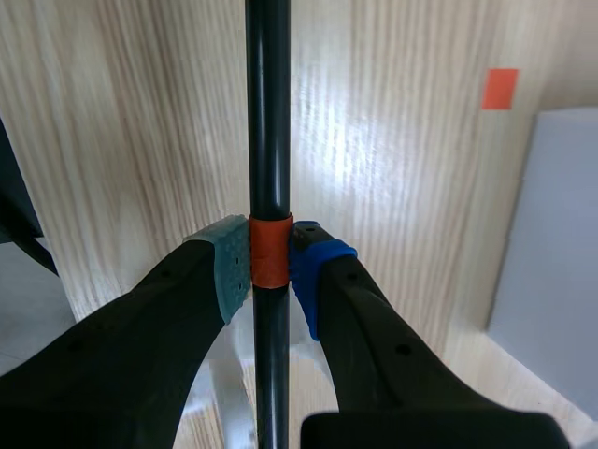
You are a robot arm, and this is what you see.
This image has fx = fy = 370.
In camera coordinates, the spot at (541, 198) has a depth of 7.9 inches.
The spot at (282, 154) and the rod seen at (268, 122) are 0.4 inches apart.
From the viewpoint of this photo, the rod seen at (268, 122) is 3.7 inches away.
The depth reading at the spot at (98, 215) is 5.5 inches.
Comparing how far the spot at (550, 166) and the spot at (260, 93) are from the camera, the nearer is the spot at (260, 93).
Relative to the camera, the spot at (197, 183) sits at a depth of 5.8 inches.
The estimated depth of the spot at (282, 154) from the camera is 3.9 inches.
